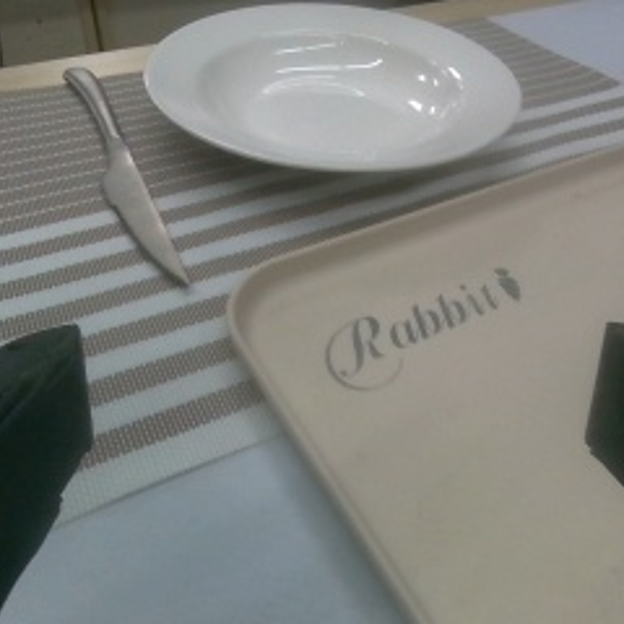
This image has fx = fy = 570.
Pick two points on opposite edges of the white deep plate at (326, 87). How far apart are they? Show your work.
True size ≈ 20.2 cm
Edge pixels: (149, 88), (518, 88)
Size in pixels = 518 − 149 = 369 px
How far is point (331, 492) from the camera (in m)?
0.17
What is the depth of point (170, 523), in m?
0.17
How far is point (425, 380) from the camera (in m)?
0.21
